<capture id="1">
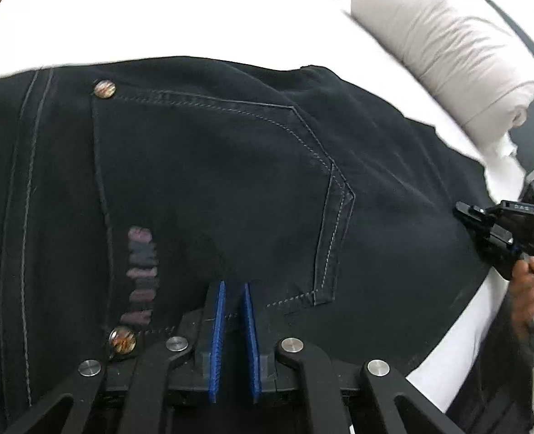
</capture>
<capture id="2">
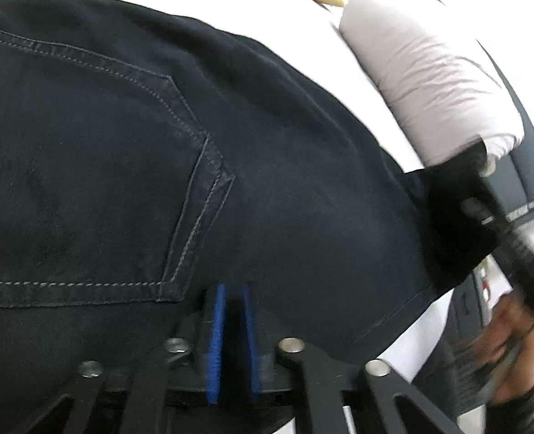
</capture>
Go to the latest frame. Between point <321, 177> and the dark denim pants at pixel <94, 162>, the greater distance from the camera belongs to point <321, 177>.
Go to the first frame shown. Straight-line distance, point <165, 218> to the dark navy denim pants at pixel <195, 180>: 2.5 cm.
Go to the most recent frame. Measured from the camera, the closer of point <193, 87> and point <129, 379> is point <129, 379>.
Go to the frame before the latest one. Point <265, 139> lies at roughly 16.1 cm from the camera.
